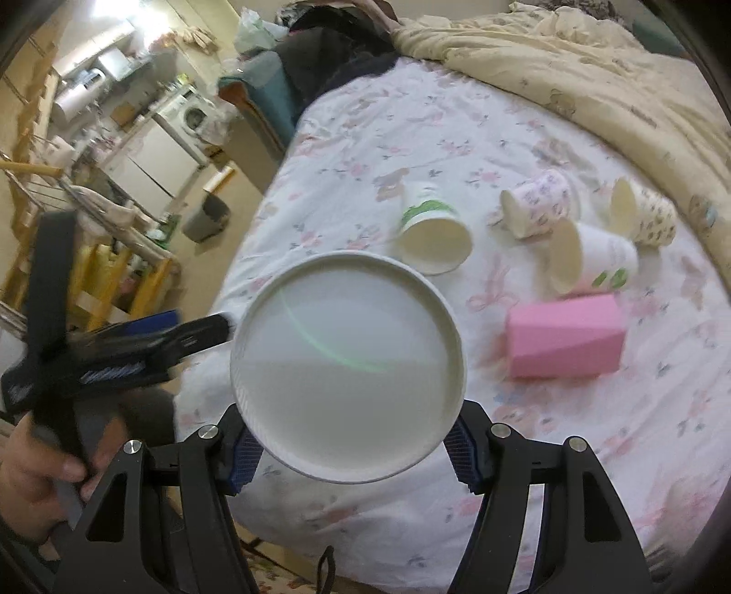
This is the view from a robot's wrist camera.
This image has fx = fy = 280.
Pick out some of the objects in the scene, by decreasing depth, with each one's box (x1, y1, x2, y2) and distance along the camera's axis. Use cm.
1. washing machine: [153, 85, 215, 166]; 184.5 cm
2. white cabinet: [104, 120, 199, 218]; 174.6 cm
3. gray trash bin: [181, 194, 231, 243]; 136.1 cm
4. white plastic bag: [196, 85, 240, 147]; 69.3 cm
5. pink box: [506, 294, 626, 378]; 14.8 cm

